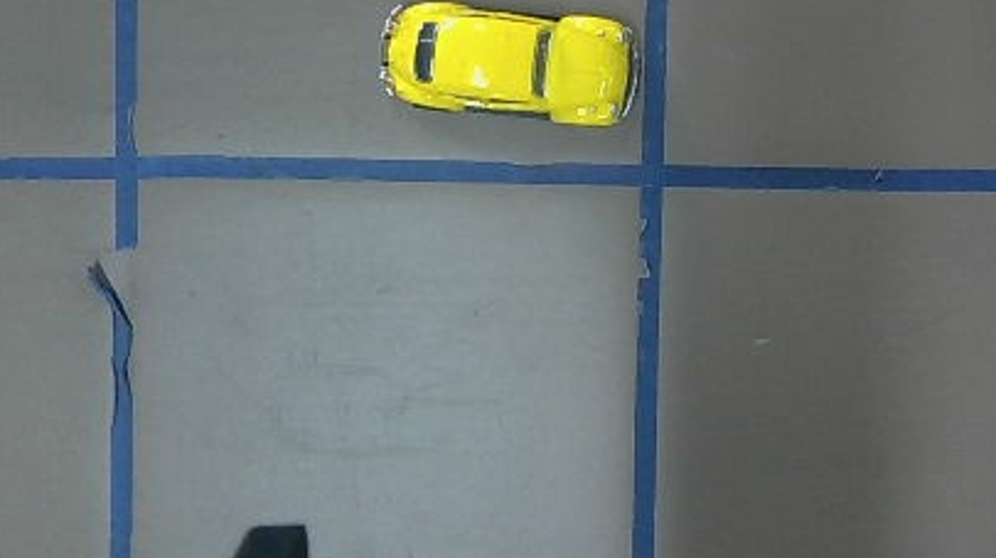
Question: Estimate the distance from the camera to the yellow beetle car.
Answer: Somewhere near 49.4 cm.

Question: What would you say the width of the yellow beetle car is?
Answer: The yellow beetle car: about 4.3 cm.

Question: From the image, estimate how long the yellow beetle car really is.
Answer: Best guess, 11.4 cm.

